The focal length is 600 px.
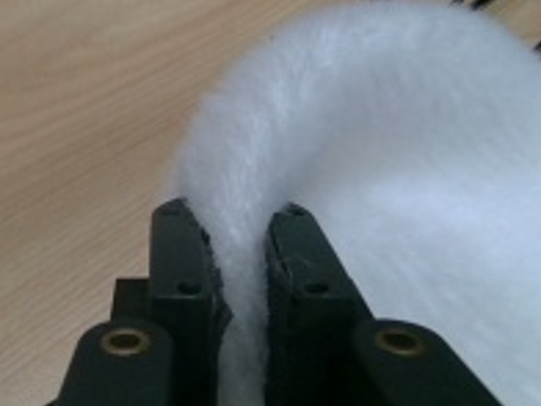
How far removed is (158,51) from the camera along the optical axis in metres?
0.217

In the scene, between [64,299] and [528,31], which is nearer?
[64,299]

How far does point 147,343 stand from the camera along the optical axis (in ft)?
0.231

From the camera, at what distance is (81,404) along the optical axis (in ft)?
0.193

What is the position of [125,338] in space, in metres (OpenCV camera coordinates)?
(-0.018, 0.017, 0.072)

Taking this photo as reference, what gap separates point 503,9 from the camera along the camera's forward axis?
248 millimetres

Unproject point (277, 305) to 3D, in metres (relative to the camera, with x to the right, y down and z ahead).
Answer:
(0.001, 0.015, 0.087)

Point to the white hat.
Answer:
[467,197]

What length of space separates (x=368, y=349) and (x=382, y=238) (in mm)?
104

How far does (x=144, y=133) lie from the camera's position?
0.201 meters

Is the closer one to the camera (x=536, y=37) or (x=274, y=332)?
(x=274, y=332)

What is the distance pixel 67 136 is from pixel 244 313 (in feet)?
0.415

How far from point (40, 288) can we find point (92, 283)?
0.016 meters

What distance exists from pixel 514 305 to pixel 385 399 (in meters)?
0.133

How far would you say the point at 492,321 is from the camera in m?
0.181

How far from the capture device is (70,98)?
0.203 metres

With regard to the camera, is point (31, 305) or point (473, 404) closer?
point (473, 404)

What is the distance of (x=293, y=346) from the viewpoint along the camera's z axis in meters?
0.081
